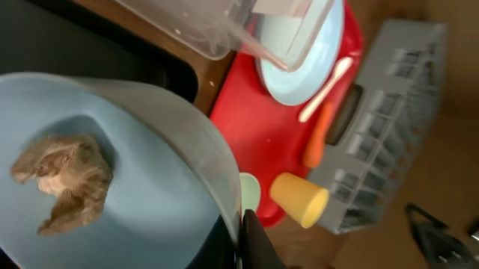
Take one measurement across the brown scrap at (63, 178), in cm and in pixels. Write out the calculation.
True size ≈ 4.7 cm
Opposite edges: (44, 137), (85, 224)
Size in the image = √((85 − 44)² + (224 − 137)²) = 96 px
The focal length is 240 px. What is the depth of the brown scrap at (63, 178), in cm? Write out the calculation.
Depth = focal length × true size / size in the image = 240 × 4.7 / 96 = 11.8 cm
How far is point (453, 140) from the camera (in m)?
0.924
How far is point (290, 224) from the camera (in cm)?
58.1
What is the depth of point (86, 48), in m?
0.185
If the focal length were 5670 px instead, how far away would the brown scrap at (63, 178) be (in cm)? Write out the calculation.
Depth = focal length × true size / size in the image = 5670 × 4.7 / 96 = 277.6 cm
